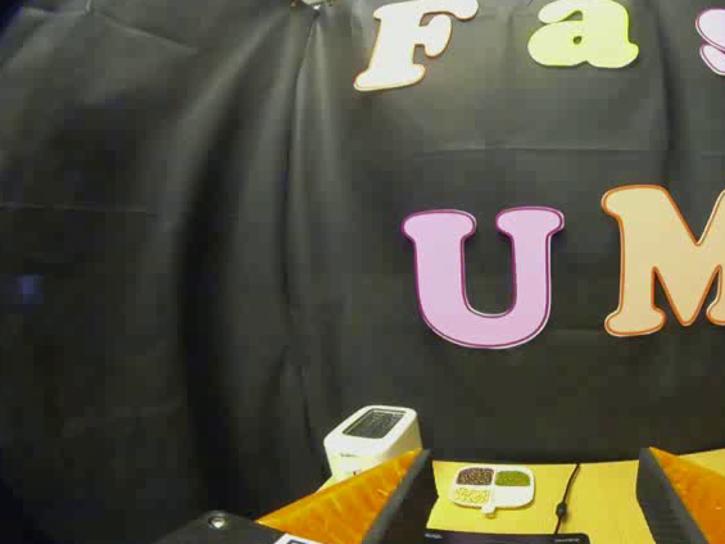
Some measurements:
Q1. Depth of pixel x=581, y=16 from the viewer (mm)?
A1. 613

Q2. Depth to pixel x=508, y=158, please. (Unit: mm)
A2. 675

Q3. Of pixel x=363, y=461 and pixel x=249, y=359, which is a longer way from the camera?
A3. pixel x=249, y=359

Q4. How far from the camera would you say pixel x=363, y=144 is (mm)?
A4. 799

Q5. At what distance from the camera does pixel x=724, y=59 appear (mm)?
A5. 481

